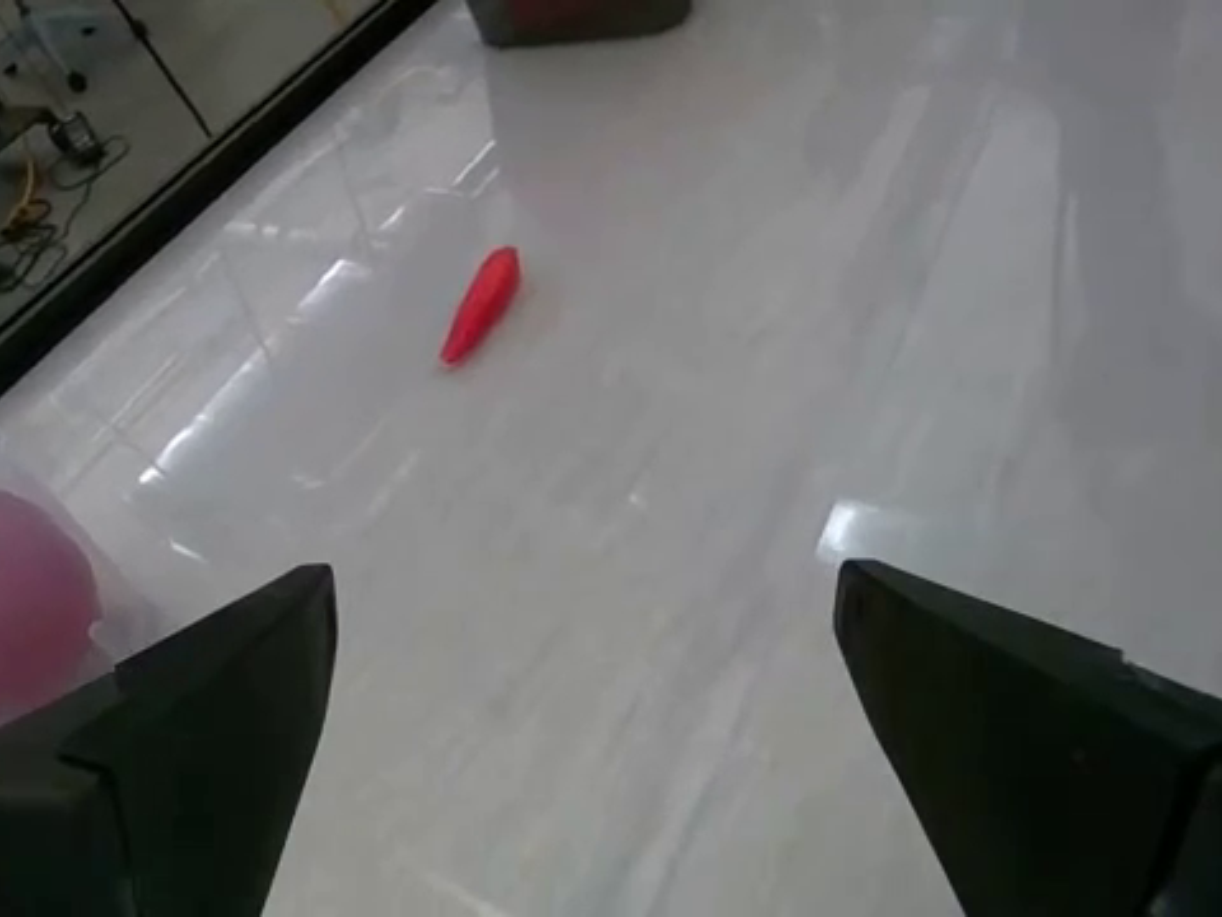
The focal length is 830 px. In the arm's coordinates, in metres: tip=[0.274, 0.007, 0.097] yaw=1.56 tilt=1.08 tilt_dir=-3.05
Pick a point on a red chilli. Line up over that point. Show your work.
Red chilli: pixel (479, 304)
Going straight down, the gripper lands at: (642, 865)
Offset right in the picture ~ -0.042 m
Offset up in the picture ~ 0.208 m
Picture right, in the arm's axes = (cos(yaw), sin(yaw)) = (cos(1.56), sin(1.56)) = (0.011, 1.000)
Picture up, in the arm's axes = (-sin(yaw), cos(yaw)) = (-1.000, 0.011)
Move = offset right * picture right + offset up * picture up = -0.042 * (0.011, 1.000) + 0.208 * (-1.000, 0.011) = (-0.208, -0.040) m
New position = tip + move = (0.274, 0.007) + (-0.208, -0.040) = (0.066, -0.033) m
Length of the move = sqrt((-0.208)**2 + (-0.040)**2) = 0.212 m
Lined up already (within 0.02 m)? 0.212 >= 0.02, so no
